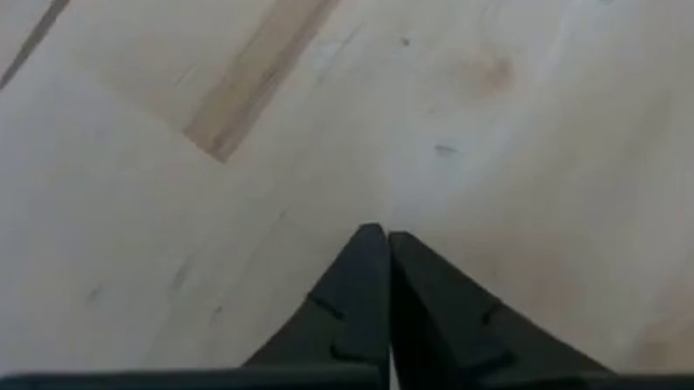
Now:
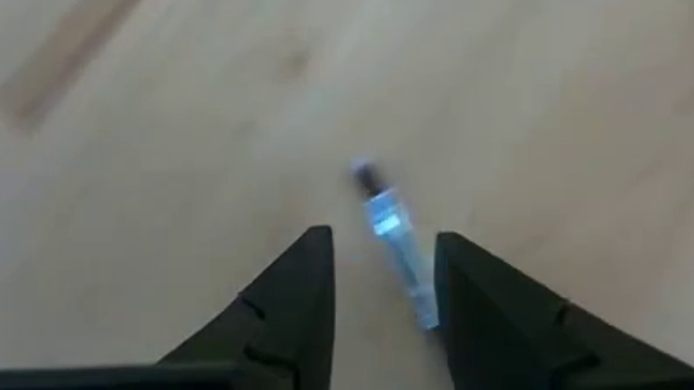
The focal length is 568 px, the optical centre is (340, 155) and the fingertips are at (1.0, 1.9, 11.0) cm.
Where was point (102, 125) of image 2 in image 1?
[294, 151]
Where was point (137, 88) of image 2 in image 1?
[328, 110]
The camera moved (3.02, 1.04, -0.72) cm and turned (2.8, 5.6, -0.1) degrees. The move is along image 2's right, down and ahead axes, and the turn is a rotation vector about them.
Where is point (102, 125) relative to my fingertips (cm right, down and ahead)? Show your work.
Match in image 1: (294, 151)
Lens distortion: small
With the camera's turn undone = (294, 151) rotated by (-2.8, -5.6, 0.1) degrees = (237, 179)
Shift in x = 237 - 102 = 135 px
Pixels from centre = 237 - 340 = -103 px
Depth = (focal length · move right - pixels from centre · move ahead) / shift = (568 · 3.02 - (-103) · (-0.72)) / 135 = (1715.36 - 74.16) / 135 = 1641.2 / 135 = 12.2 cm
Right of the camera = (x - centre x) · depth / focal length = (102 - 340) · 12.2 / 568 = -5.1 cm
Down from the camera = (y - centre y) · depth / focal length = (125 - 155) · 12.2 / 568 = -0.6 cm
Offset = (right, down, depth) - fingertips = (-5.1, -0.6, 12.2) - (1.0, 1.9, 11.0) = (-6.1, -2.5, 1.2) cm
Between the fingers? no
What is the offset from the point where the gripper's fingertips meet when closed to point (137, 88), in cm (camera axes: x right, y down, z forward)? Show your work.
Match in image 1: (328, 110)
Lens distortion: small
With the camera's turn undone = (328, 110) rotated by (-2.8, -5.6, 0.1) degrees = (272, 138)
Shift in x = 272 - 137 = 135 px
Pixels from centre = 272 - 340 = -68 px
Depth = (focal length · move right - pixels from centre · move ahead) / shift = (568 · 3.02 - (-68) · (-0.72)) / 135 = (1715.36 - 48.96) / 135 = 1666.4 / 135 = 12.3 cm
Right of the camera = (x - centre x) · depth / focal length = (137 - 340) · 12.3 / 568 = -4.4 cm
Down from the camera = (y - centre y) · depth / focal length = (88 - 155) · 12.3 / 568 = -1.5 cm
Offset = (right, down, depth) - fingertips = (-4.4, -1.5, 12.3) - (1.0, 1.9, 11.0) = (-5.4, -3.4, 1.3) cm
Between the fingers? no
